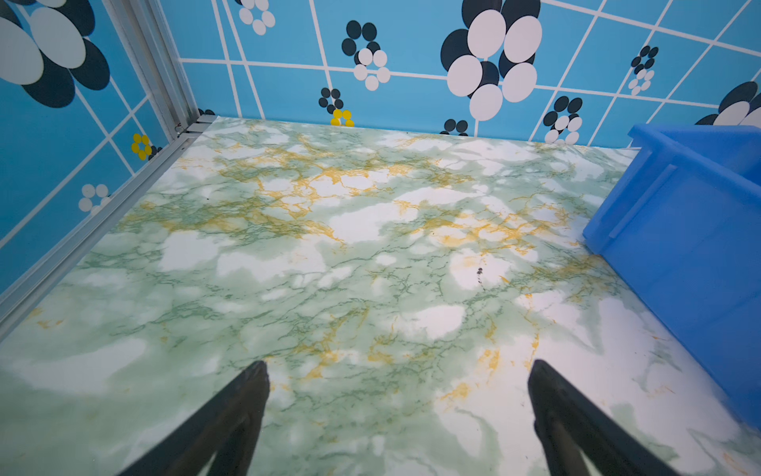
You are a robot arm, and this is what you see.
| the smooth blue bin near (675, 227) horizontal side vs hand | Right. |
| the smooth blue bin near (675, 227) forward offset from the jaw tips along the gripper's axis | 0.121 m. |
